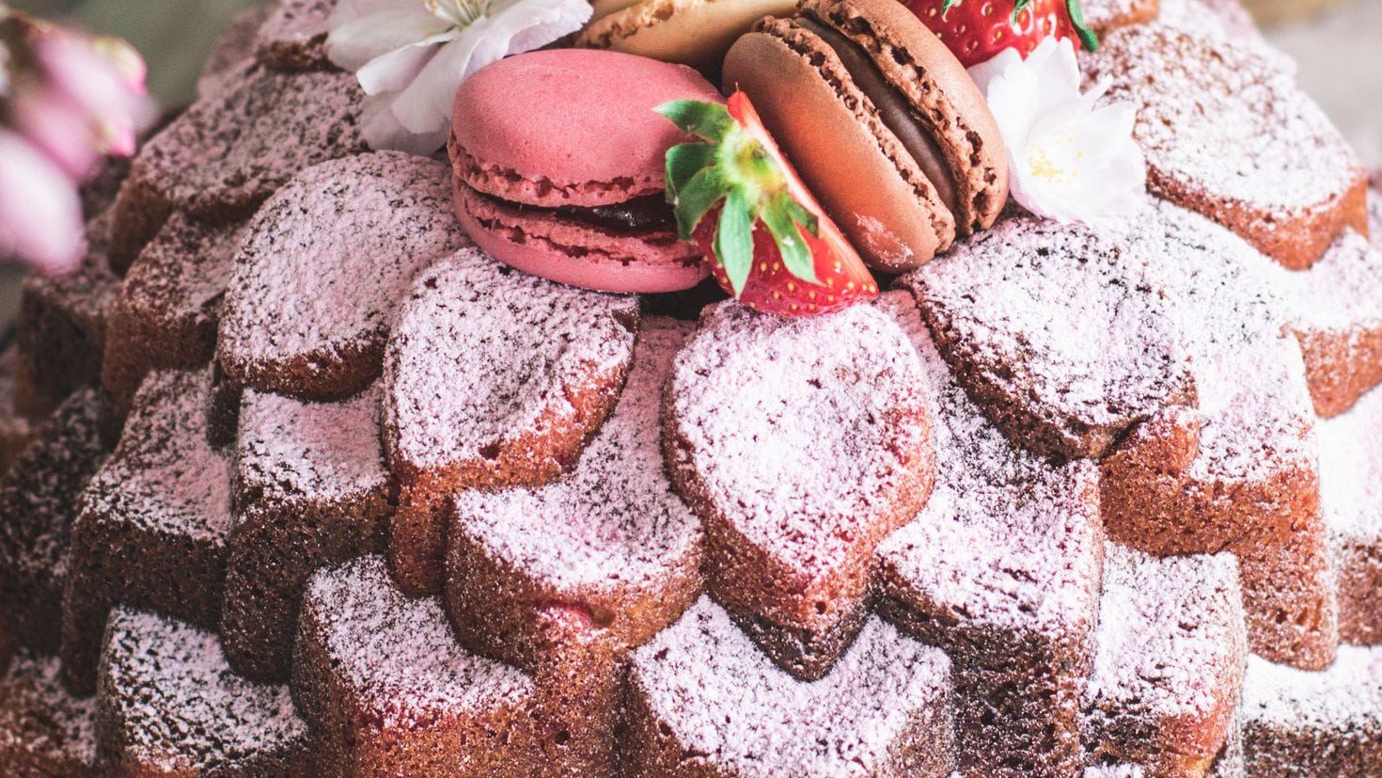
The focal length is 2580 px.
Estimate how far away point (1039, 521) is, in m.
0.375
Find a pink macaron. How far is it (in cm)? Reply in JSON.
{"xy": [574, 166], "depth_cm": 37.1}
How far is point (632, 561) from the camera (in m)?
0.369
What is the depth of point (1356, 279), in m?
0.427
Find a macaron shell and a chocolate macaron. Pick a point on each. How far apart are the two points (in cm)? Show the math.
Macaron shell: at (717, 8), depth ≈ 39.3 cm
Chocolate macaron: at (876, 122), depth ≈ 37.2 cm
Offset in the image plane ≈ 2.9 cm
Depth offset = 39.3 - 37.2 = 2.1 cm
Straight-line distance = √(offset in the image plane² + depth offset²) = √(2.9² + 2.1²) = 3.6 cm
